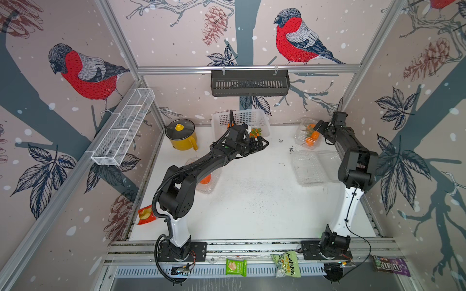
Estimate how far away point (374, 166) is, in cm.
59.4
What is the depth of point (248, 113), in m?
1.19
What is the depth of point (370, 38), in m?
0.85
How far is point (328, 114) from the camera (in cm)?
121.9
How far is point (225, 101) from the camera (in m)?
1.14
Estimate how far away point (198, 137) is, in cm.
117.2
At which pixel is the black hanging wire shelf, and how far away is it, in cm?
(224, 83), 95.3 cm
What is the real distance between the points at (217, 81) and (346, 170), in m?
0.73
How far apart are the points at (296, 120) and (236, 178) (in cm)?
62.9
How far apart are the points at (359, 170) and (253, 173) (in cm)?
51.2
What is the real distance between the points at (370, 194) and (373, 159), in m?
0.45
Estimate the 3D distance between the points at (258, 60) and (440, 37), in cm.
66.7
